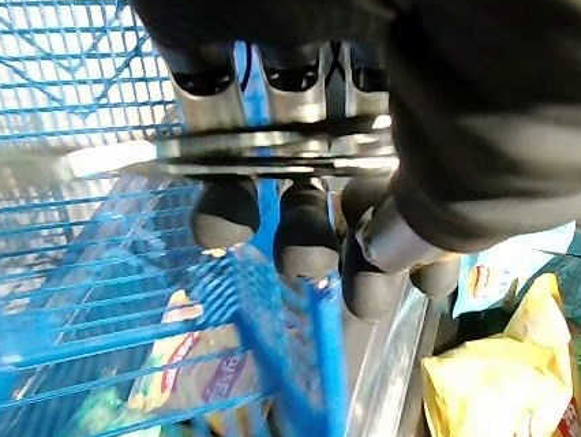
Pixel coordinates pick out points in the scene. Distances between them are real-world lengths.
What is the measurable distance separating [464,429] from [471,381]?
0.045m

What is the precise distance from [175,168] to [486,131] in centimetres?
9.9

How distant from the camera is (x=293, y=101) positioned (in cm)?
13.8

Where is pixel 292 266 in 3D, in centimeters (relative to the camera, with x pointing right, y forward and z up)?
(0.1, 12.7, -1.5)

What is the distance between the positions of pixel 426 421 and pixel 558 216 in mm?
389

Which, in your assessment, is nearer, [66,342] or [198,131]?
[198,131]

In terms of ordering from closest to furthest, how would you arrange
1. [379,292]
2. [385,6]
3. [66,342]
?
[385,6]
[379,292]
[66,342]

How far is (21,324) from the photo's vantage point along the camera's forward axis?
35.8cm

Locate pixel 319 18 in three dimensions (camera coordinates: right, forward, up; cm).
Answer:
(0.5, 7.3, 3.1)

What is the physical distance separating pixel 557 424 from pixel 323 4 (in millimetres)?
475

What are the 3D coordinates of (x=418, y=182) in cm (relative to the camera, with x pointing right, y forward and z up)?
(2.3, 7.7, 0.6)

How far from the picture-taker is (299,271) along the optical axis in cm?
12.7

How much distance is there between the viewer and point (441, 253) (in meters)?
0.096

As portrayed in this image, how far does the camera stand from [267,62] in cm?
13.4

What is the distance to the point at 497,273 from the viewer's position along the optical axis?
0.521 meters

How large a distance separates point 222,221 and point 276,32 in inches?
2.42

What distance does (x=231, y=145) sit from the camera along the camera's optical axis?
13.5 cm

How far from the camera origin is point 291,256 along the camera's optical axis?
12.6cm

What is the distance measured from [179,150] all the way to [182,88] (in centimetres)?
1.9

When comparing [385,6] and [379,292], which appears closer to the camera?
[385,6]

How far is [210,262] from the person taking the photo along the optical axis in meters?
0.399

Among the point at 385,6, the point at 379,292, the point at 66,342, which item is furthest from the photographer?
the point at 66,342

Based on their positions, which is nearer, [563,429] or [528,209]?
[528,209]
